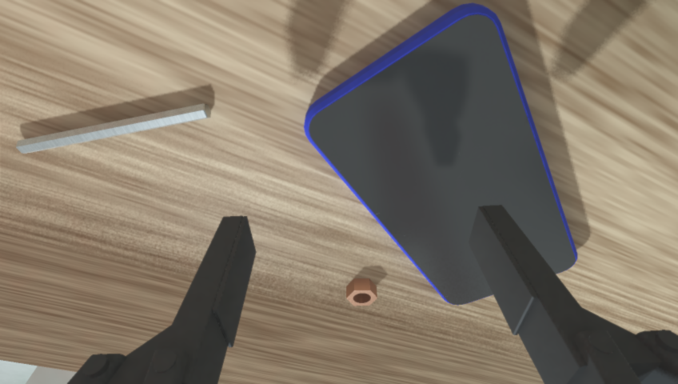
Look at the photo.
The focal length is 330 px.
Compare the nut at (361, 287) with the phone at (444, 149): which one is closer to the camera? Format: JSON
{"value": "phone"}

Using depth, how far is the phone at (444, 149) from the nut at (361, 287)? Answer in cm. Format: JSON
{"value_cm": 9.9}

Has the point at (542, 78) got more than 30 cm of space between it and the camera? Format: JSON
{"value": false}

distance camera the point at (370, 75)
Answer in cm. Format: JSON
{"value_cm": 11.0}

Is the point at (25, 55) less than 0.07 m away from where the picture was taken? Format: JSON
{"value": false}

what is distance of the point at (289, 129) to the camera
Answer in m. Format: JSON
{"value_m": 0.132}

